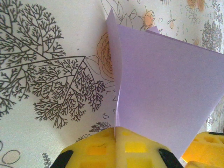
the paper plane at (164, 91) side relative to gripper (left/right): Right.
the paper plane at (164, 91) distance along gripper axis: 0.9 in.
